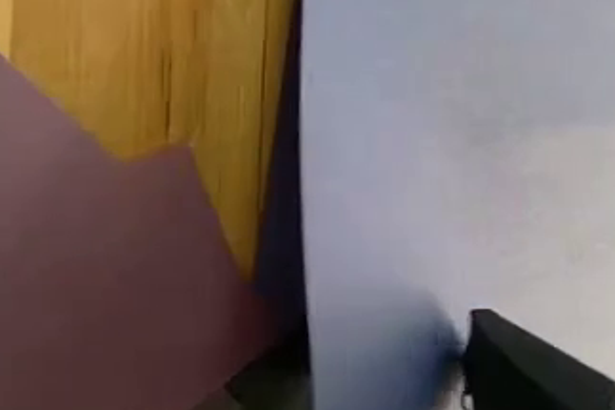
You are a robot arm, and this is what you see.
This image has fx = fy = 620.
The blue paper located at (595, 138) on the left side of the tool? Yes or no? no
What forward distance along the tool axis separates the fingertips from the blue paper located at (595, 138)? 6.0cm
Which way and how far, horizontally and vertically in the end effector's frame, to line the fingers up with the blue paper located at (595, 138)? right: 5.3cm, up: 2.3cm
